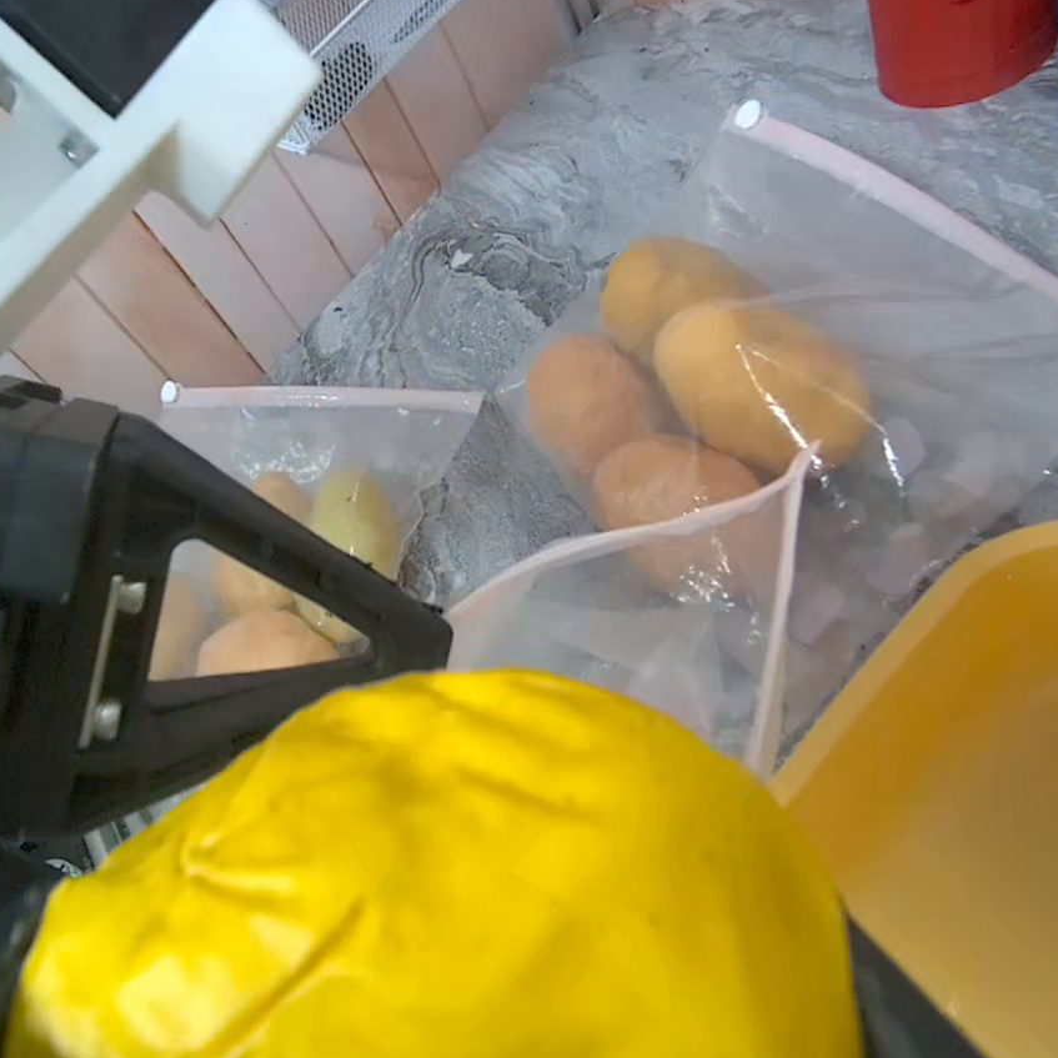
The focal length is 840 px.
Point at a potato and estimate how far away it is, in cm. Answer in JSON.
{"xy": [765, 386], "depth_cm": 35.5}
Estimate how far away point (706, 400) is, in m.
0.368
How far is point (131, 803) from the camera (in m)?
0.146
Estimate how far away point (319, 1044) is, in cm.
6.1
